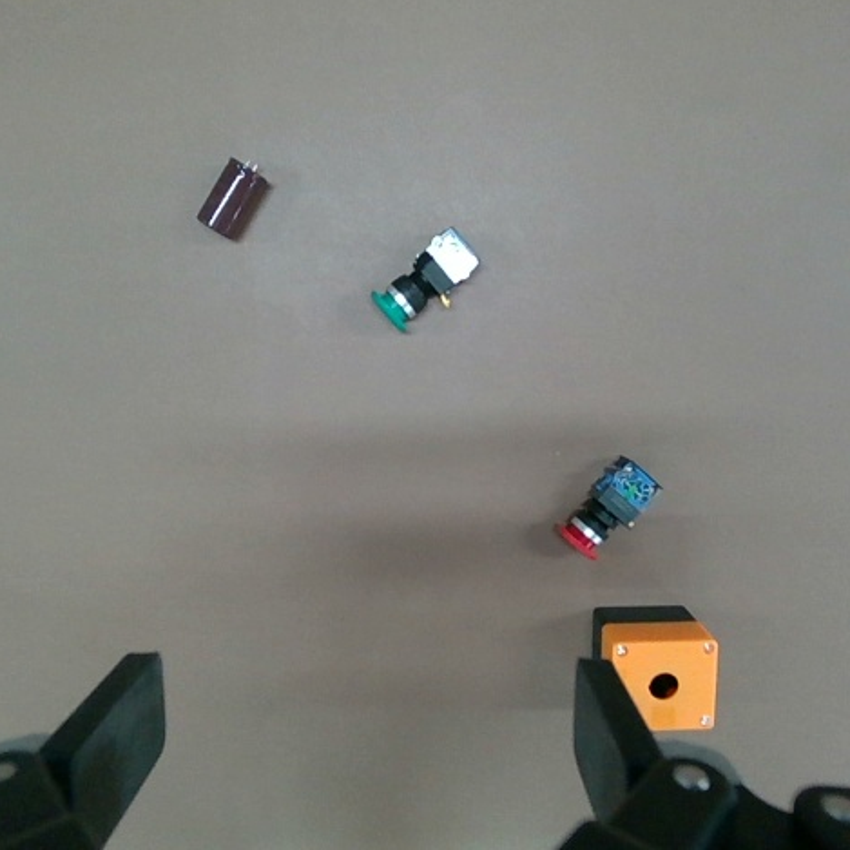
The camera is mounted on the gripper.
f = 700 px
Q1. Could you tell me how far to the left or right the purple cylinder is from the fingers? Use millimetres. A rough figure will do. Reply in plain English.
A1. About 116 mm left, I think.

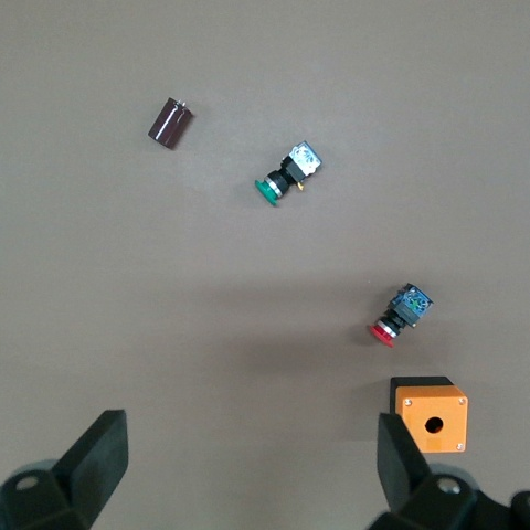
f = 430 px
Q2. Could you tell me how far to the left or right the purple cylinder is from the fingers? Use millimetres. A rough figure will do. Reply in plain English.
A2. About 113 mm left, I think.

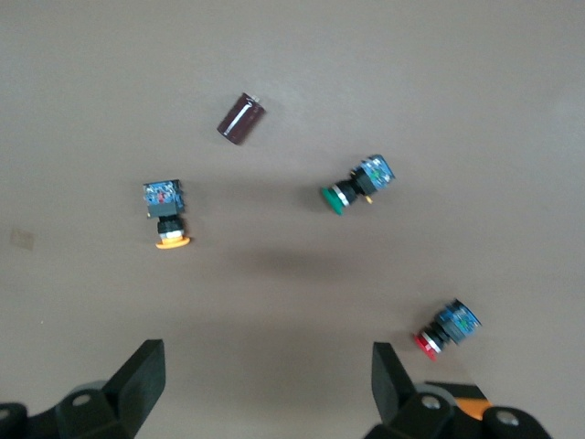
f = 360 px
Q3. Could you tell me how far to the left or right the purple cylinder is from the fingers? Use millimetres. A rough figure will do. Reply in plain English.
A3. About 39 mm left, I think.

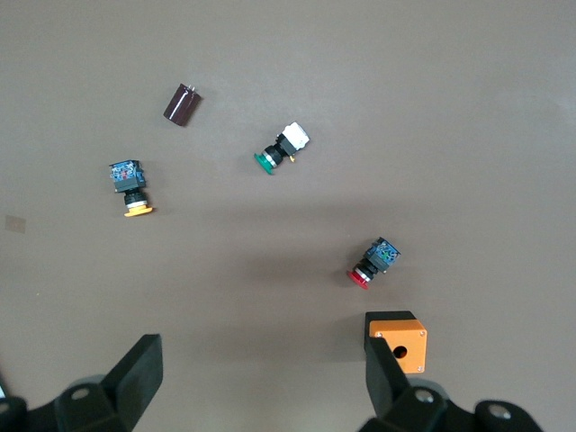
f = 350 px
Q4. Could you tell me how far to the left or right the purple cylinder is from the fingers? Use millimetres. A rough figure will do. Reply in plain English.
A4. About 133 mm left, I think.

